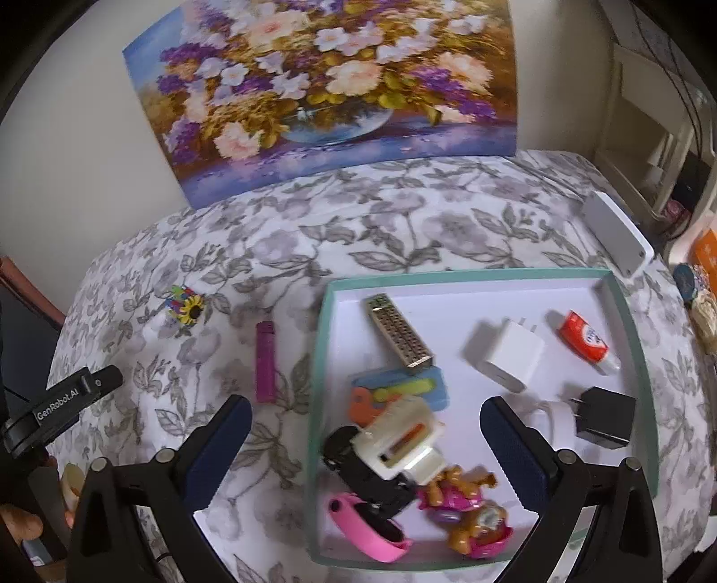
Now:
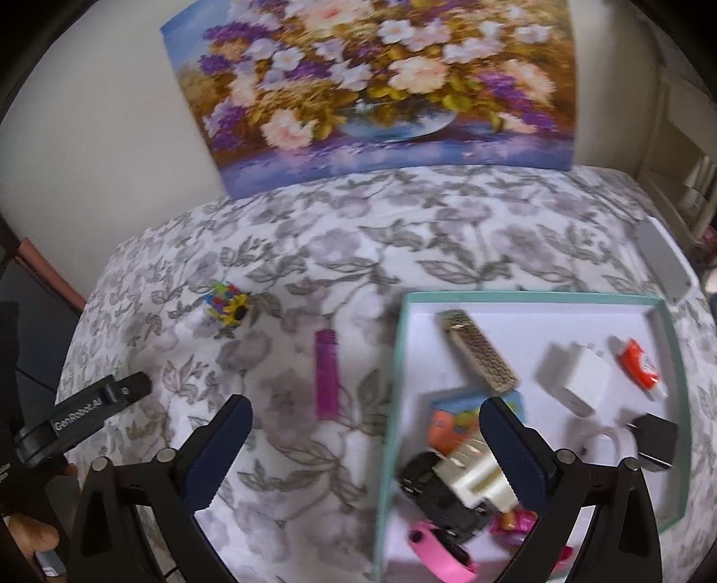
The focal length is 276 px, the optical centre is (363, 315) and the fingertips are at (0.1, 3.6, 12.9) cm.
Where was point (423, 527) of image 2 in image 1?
[343, 498]
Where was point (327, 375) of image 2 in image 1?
[265, 362]
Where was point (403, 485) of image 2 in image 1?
[326, 458]
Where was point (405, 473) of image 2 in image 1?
[327, 447]
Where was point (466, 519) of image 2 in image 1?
[388, 493]
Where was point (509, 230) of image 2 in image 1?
[442, 217]
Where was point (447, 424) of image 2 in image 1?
[365, 400]
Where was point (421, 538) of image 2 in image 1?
[340, 508]
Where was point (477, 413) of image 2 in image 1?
[394, 390]
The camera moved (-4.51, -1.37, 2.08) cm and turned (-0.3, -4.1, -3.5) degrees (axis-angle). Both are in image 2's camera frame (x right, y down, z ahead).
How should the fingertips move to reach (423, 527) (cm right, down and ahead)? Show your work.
In image 1: (343, 498)
Lens distortion: too large to triangulate
Depth ≈ 12.9 cm
Right of the camera ≈ 3.7 cm
Down from the camera ≈ 12.9 cm
From the fingertips = (right, down, depth) − fingertips = (3.7, 12.9, 12.9) − (0.1, 3.6, 12.9) = (3.6, 9.3, 0.0) cm
Between the fingers? no
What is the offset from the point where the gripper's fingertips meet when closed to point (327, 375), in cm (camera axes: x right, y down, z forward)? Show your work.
In image 1: (265, 362)
Lens distortion: too large to triangulate
Depth ≈ 22.3 cm
Right of the camera = (x − centre x) × depth ÷ focal length = (327 − 363) × 22.3 ÷ 276 = -2.9 cm
Down from the camera = (y − centre y) × depth ÷ focal length = (375 − 315) × 22.3 ÷ 276 = 4.8 cm
From the fingertips = (right, down, depth) − fingertips = (-2.9, 4.8, 22.3) − (0.1, 3.6, 12.9) = (-3.0, 1.2, 9.4) cm
Between the fingers? no
